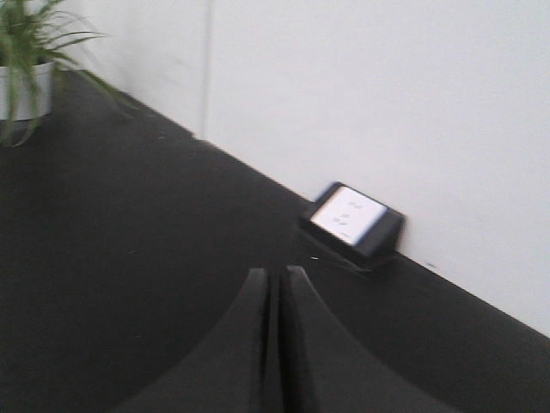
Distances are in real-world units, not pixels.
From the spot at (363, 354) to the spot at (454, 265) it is 60 cm.
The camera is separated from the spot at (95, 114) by 108 cm.
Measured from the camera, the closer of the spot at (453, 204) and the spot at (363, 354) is the spot at (363, 354).
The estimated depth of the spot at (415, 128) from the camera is 61 cm.
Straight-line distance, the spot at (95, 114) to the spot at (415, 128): 82 cm.
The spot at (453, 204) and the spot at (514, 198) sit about 8 cm from each other.
